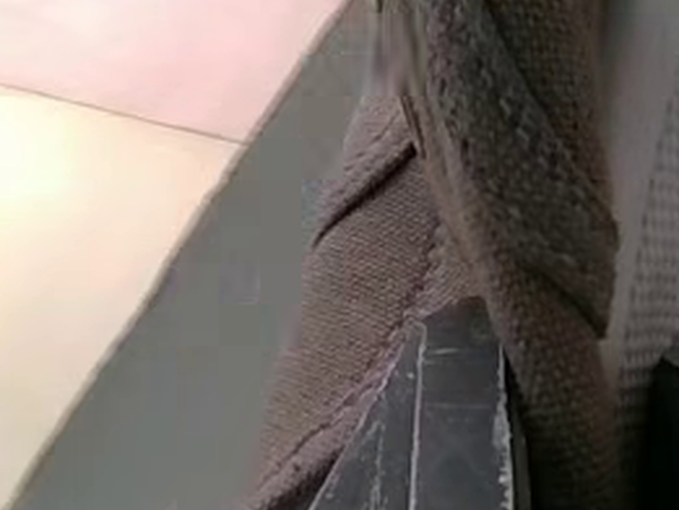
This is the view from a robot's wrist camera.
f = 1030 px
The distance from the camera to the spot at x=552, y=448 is 7 centimeters.
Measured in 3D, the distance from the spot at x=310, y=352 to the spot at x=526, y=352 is 5 centimeters.
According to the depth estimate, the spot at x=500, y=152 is 7 centimeters from the camera.
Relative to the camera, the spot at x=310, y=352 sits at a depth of 13 centimeters.
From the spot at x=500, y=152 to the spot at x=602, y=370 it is 2 centimeters.
